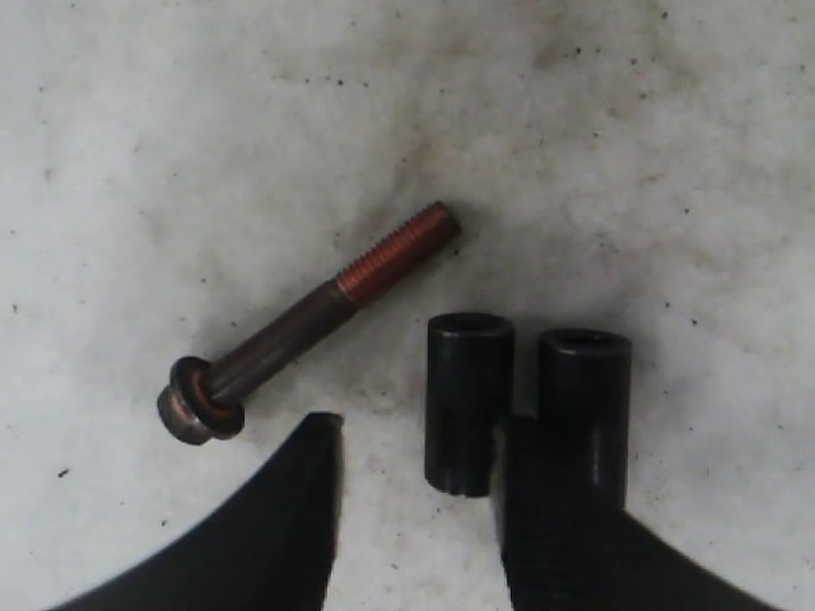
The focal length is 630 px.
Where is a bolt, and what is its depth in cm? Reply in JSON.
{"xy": [201, 400], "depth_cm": 13.3}
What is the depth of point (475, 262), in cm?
13.3
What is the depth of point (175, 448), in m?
0.151
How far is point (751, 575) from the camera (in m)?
0.136
